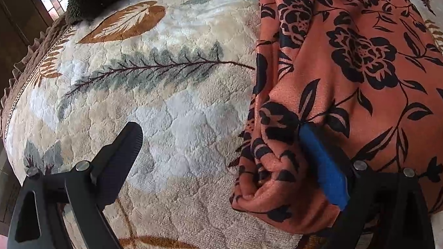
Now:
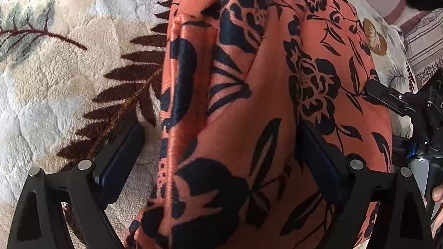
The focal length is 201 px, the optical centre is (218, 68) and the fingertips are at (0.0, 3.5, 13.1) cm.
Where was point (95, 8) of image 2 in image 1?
[254, 44]
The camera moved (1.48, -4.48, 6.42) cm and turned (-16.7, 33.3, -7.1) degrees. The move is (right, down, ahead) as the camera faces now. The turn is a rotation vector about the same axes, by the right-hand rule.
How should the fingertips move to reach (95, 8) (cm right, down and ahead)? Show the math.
In image 1: (254, 44)
Lens distortion: too large to triangulate
Depth ≈ 11.9 cm
Right of the camera ≈ -8.8 cm
Down from the camera ≈ -4.2 cm
From the fingertips = (right, down, depth) − fingertips = (-8.8, -4.2, 11.9) − (0.0, 3.5, 13.1) = (-8.8, -7.7, -1.2) cm
Between the fingers? no
